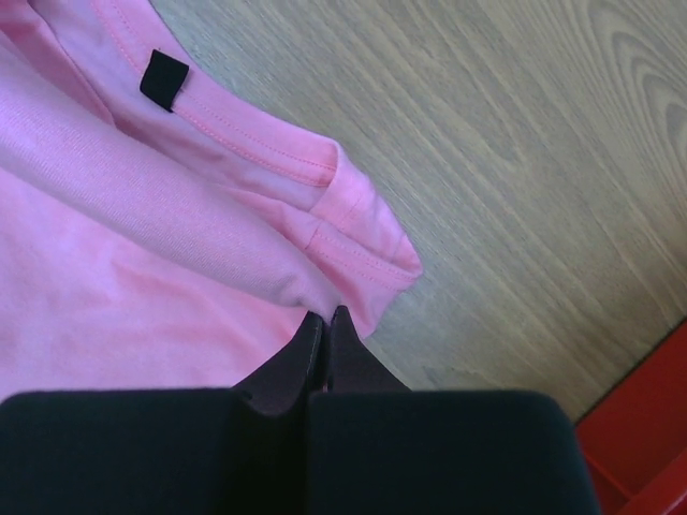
Query: hey which is further back, point x=136, y=298 or point x=312, y=285
Result: point x=136, y=298
Query: Point x=492, y=384 farther than point x=566, y=16 by?
Result: roughly 32 millimeters
Query: Where along the depth axis is point x=668, y=497, counting from the camera?
Result: roughly 163 millimeters
